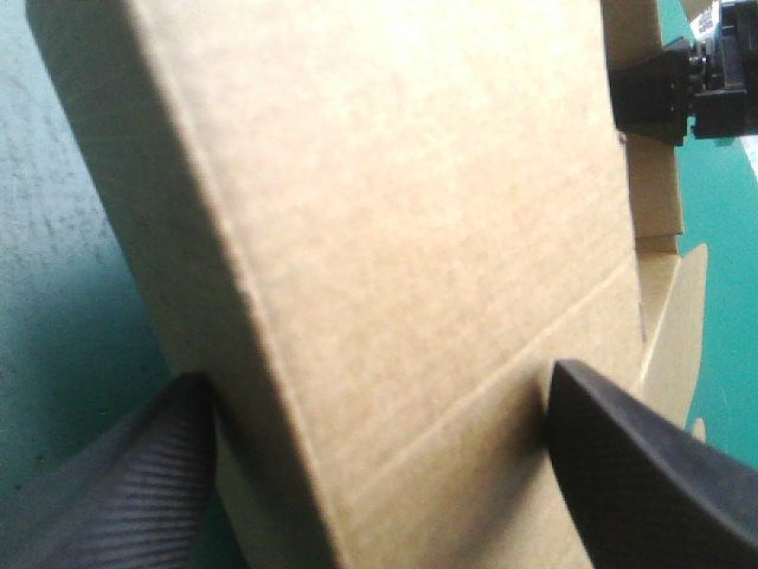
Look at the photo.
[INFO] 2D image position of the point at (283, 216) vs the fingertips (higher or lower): Higher
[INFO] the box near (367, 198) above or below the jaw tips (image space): Above
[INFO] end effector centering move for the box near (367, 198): Left 0.3 centimetres / up 4.7 centimetres
